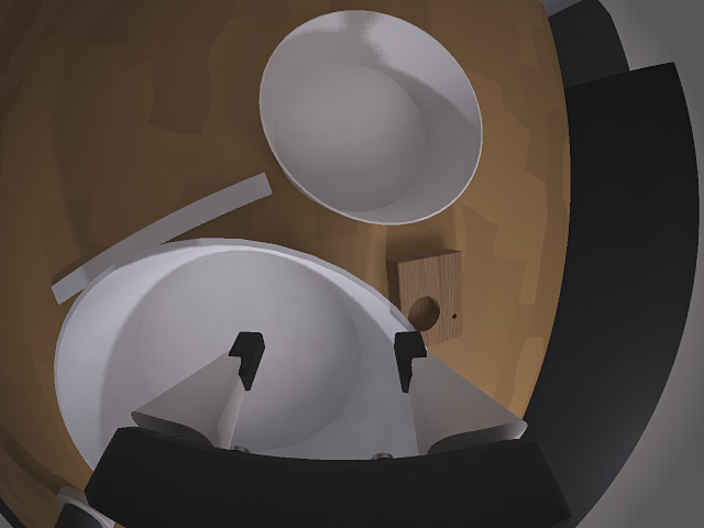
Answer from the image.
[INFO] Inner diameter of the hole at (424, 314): 0.029 m
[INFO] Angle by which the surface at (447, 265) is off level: 0°
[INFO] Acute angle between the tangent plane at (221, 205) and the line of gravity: 90°
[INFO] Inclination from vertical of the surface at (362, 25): 7°
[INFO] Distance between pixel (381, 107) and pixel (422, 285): 0.139 m
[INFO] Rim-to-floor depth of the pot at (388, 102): 0.057 m
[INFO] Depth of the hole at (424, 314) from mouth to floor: 0.014 m
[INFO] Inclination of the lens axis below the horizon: 71°
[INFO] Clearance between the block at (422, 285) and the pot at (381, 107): 0.035 m
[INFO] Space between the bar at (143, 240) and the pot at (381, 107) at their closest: 0.011 m
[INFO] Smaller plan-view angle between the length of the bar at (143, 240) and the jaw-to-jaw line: 20°
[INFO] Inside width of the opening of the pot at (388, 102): 0.134 m
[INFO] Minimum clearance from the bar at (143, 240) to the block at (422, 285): 0.097 m
